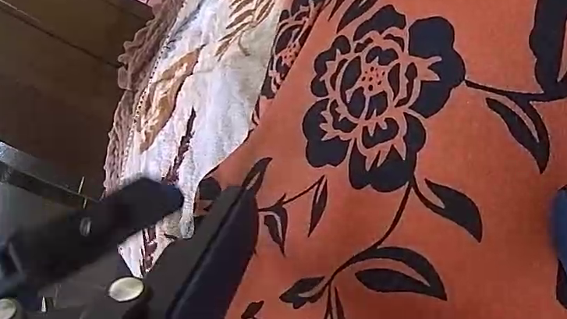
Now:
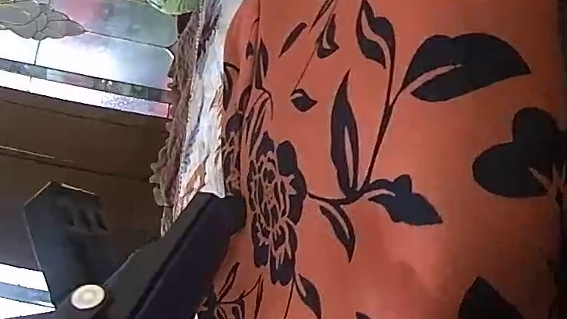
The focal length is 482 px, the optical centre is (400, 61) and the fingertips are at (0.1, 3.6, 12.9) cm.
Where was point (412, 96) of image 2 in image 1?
out of view
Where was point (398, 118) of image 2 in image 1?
out of view
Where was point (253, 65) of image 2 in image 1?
out of view
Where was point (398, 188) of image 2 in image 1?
out of view
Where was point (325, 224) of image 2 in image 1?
[494, 121]
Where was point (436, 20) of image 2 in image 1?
out of view
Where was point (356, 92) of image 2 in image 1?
out of view
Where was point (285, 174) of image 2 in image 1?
[421, 55]
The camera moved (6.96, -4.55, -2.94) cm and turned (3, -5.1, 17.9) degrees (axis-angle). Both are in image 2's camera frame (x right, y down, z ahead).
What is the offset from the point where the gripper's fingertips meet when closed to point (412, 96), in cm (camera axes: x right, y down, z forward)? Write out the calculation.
Same point in image 1: out of view, so can't triangulate
Depth ≈ 12.3 cm
Right of the camera = (x − centre x) × depth / focal length = (412 − 400) × 12.3 / 482 = 0.3 cm
Down from the camera = (y − centre y) × depth / focal length = (96 − 61) × 12.3 / 482 = 0.9 cm
From the fingertips = (right, down, depth) − fingertips = (0.3, 0.9, 12.3) − (0.1, 3.6, 12.9) = (0.2, -2.7, -0.6) cm
Between the fingers? no
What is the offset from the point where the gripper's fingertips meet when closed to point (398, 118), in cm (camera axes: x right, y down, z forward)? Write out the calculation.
Same point in image 1: out of view, so can't triangulate
Depth ≈ 12.5 cm
Right of the camera = (x − centre x) × depth / focal length = (398 − 400) × 12.5 / 482 = -0.1 cm
Down from the camera = (y − centre y) × depth / focal length = (118 − 61) × 12.5 / 482 = 1.5 cm
From the fingertips = (right, down, depth) − fingertips = (-0.1, 1.5, 12.5) − (0.1, 3.6, 12.9) = (-0.2, -2.1, -0.4) cm
Between the fingers? no
